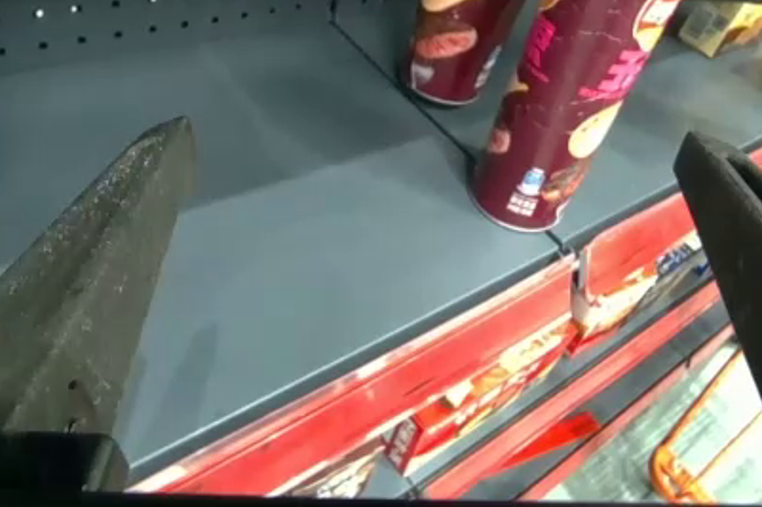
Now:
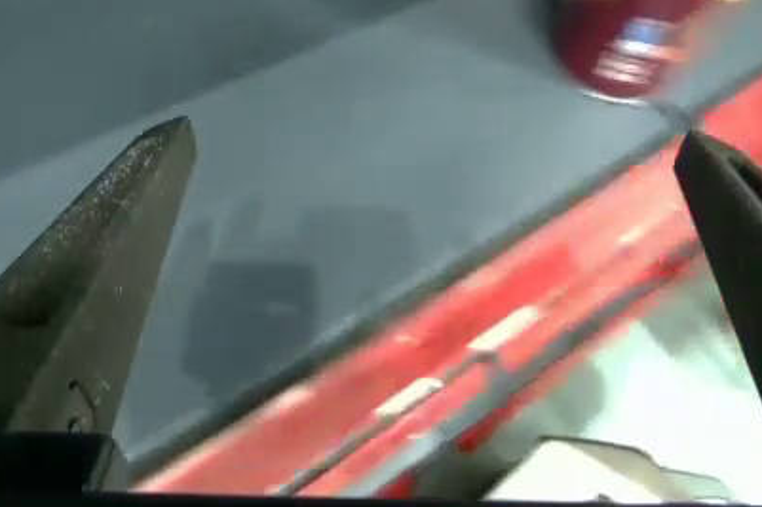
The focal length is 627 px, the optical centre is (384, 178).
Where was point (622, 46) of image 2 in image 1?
[518, 187]
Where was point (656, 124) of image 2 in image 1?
[548, 248]
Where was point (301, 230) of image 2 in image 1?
[281, 304]
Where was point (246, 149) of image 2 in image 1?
[242, 244]
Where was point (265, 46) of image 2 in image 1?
[259, 173]
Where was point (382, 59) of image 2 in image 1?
[347, 189]
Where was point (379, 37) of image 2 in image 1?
[345, 173]
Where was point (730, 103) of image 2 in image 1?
[602, 238]
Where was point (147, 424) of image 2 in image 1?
[156, 436]
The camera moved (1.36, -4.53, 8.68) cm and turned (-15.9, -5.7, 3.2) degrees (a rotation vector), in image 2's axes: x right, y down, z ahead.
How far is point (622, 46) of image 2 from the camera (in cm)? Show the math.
In image 1: (518, 187)
Lens distortion: small
Corrected for the turn = (518, 187) rotated by (15.9, 5.7, -3.2) degrees = (587, -3)
Shift in y = -3 - 46 = -49 px
Pixels from centre = -3 - 178 = -181 px
Depth = (focal length * move down - pixels from centre * move ahead) / shift = (627 * (-4.53) - (-181) * 8.68) / (-49) = (-2840.31 - (-1571.08)) / (-49) = -1269.23 / (-49) = 25.9 cm
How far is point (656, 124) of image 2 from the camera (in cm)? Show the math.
In image 1: (548, 248)
Lens distortion: small
Corrected for the turn = (548, 248) rotated by (15.9, 5.7, -3.2) degrees = (618, 61)
Shift in y = 61 - 124 = -63 px
Pixels from centre = 61 - 178 = -117 px
Depth = (focal length * move down - pixels from centre * move ahead) / shift = (627 * (-4.53) - (-117) * 8.68) / (-63) = (-2840.31 - (-1015.56)) / (-63) = -1824.75 / (-63) = 29.0 cm
